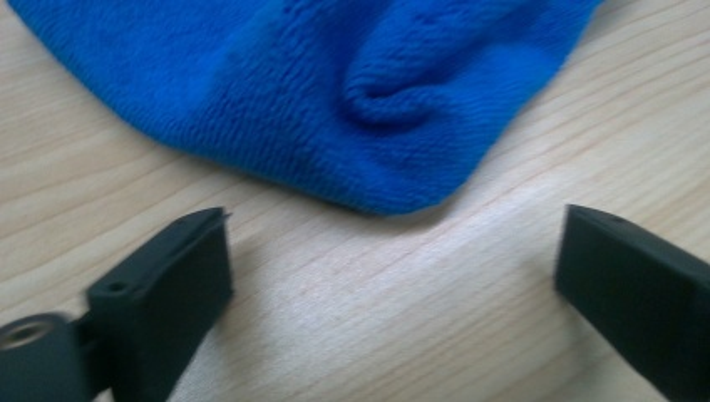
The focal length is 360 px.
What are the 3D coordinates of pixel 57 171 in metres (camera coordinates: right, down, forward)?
(-0.096, -0.010, 0.116)

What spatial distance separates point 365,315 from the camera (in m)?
0.10

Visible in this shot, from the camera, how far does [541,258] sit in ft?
0.36

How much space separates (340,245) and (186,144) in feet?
0.19

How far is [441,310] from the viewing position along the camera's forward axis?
0.10 metres

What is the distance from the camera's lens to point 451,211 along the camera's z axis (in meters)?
0.11

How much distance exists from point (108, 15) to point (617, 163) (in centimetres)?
18.9

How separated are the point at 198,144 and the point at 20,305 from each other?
6.4 centimetres

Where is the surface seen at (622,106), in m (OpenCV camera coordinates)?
(0.097, -0.035, 0.132)

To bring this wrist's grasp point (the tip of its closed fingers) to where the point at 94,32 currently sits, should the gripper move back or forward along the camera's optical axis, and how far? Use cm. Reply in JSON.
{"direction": "forward", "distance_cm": 1.8}

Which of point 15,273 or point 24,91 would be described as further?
point 24,91

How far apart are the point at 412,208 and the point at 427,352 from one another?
40mm

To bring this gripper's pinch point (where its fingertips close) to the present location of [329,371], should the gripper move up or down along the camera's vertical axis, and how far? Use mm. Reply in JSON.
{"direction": "down", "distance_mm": 37}

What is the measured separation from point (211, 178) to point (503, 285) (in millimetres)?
95

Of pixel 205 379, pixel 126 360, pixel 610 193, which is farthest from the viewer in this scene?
pixel 610 193

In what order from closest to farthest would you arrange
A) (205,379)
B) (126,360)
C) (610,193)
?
(126,360) < (205,379) < (610,193)

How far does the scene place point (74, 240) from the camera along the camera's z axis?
0.11m

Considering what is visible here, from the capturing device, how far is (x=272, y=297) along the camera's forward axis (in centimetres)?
10.2

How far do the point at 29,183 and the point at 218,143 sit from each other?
0.06 metres

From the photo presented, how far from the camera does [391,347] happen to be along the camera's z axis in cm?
9.7

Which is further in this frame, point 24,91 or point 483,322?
point 24,91

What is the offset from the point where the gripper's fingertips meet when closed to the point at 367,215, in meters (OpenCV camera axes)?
(-0.006, -0.003, 0.001)

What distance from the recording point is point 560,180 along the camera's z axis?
11.9 centimetres

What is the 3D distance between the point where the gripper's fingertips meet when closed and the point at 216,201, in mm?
54

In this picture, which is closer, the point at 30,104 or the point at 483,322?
the point at 483,322

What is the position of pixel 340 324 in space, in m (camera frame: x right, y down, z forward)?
(-0.004, 0.034, 0.100)

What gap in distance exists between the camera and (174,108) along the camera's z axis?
117mm
